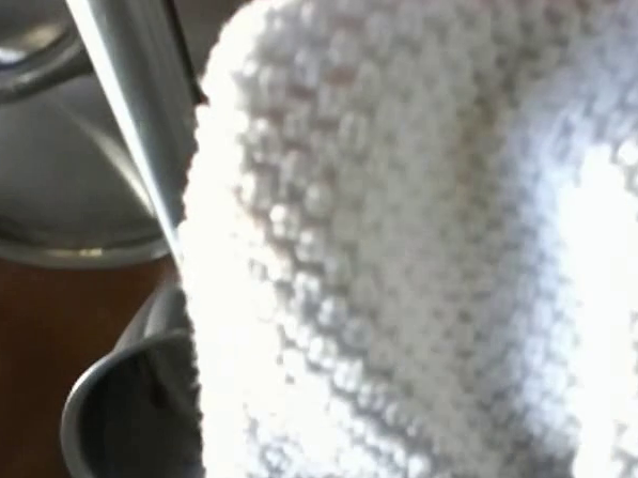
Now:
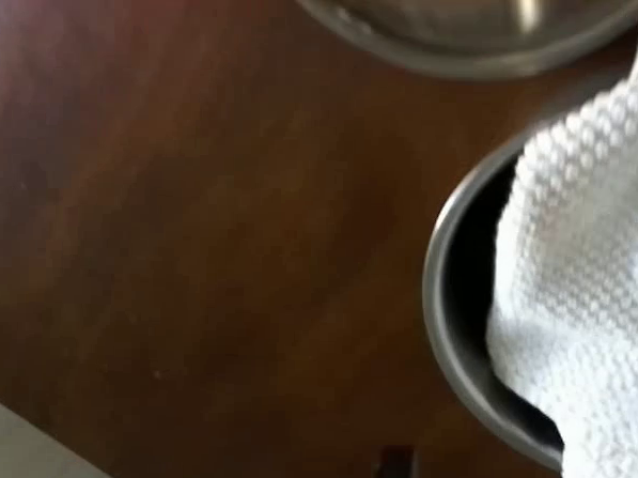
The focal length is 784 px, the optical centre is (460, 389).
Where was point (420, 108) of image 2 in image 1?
[59, 288]
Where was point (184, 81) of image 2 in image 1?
out of view
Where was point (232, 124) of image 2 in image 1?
out of view
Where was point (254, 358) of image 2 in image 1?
out of view
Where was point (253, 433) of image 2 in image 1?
out of view
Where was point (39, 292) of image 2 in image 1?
out of view
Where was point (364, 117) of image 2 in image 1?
[9, 297]
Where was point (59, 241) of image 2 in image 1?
out of view
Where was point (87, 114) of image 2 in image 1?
out of view
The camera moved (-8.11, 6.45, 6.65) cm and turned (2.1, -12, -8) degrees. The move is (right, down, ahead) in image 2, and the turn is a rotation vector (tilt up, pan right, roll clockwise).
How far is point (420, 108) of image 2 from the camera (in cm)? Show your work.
In image 1: (59, 288)
Lens distortion: small
Without the rotation = (59, 288) rotated by (-2.1, 12, 8) degrees = (264, 284)
Parallax in y = 284 − 108 = 176 px
Pixels from centre = 284 − 389 = -105 px
Depth = (focal length × move down − pixels from centre × move ahead) / parallax = (784 × 6.45 − (-105) × 6.65) / 176 = (5056.8 − (-698.25)) / 176 = 5755.05 / 176 = 32.7 cm
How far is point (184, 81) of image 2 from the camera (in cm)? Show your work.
In image 1: out of view, so can't triangulate
Depth ≈ 34.4 cm
